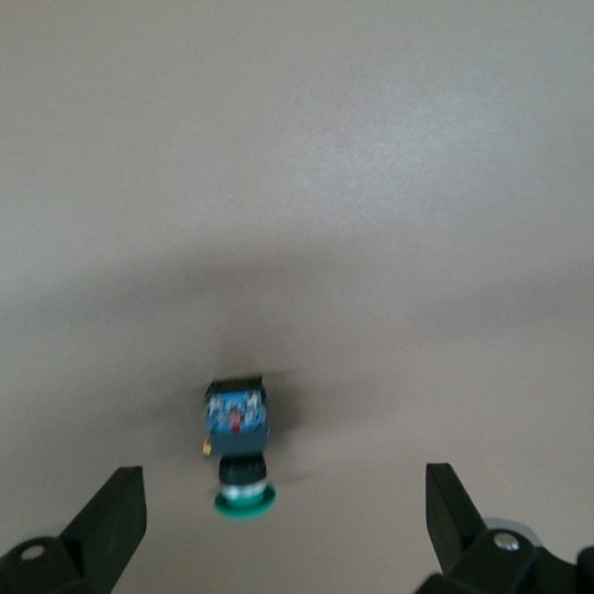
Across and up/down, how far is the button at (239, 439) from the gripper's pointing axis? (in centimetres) Left by 3.4 cm; down by 3.7 cm.
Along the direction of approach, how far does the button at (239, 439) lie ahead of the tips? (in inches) About 4.6 in.
